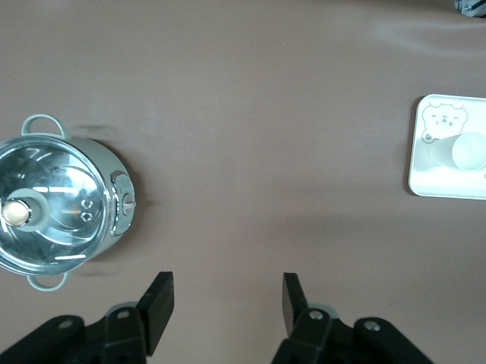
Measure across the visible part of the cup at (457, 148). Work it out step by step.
Real size ≈ 6.4 cm
Opposite edges: (457, 135), (457, 167)
Size in the image = 167 - 135 = 32 px
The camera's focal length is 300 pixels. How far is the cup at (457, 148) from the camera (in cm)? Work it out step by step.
Depth = focal length · real size / size in the image = 300 · 6.4 / 32 = 60.0 cm
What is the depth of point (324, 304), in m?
0.673
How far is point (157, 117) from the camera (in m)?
0.620
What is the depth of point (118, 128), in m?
0.619
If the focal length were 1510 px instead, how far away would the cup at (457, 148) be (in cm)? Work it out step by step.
Depth = focal length · real size / size in the image = 1510 · 6.4 / 32 = 302.0 cm
